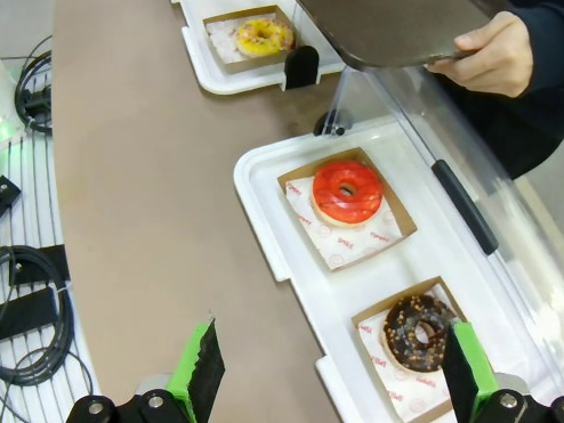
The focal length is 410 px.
An arrow drawn on the photo from the chocolate donut located at <423, 311> to the yellow donut located at <260, 37> points which way horizontally, left or right?
left
Taking image rows numbered from the top, is the row of the chocolate donut located at <423, 311> minus the row of the yellow donut located at <260, 37> positive or negative?
positive
If a robot correctly reported which side of the yellow donut located at <260, 37> the chocolate donut located at <423, 311> is on, what did it report, left or right?
right
If y counts upward from the bottom of the image, does max(y of the yellow donut located at <260, 37>, y of the red donut located at <347, 188>) equal the y of the yellow donut located at <260, 37>?
yes
